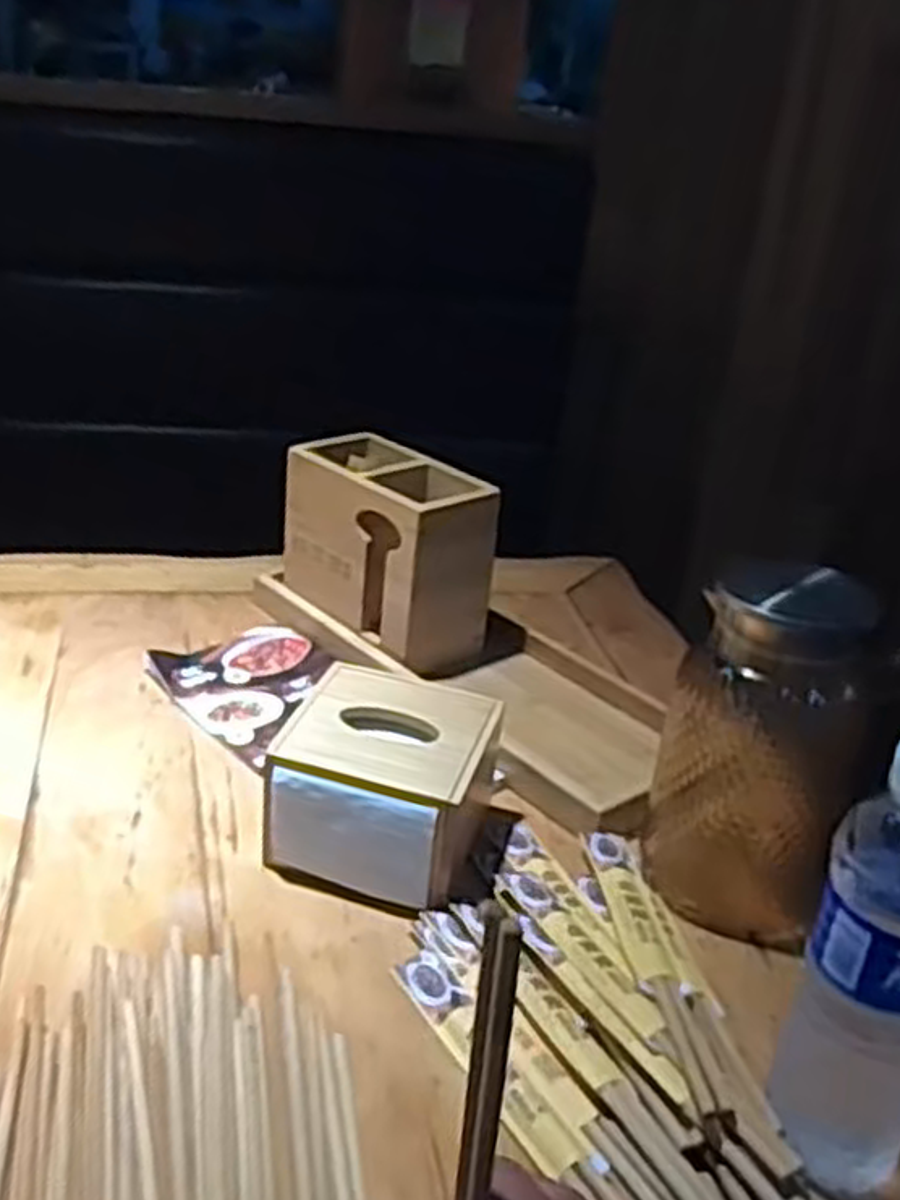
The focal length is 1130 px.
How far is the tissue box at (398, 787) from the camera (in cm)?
71.4
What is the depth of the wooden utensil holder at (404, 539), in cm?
96.2
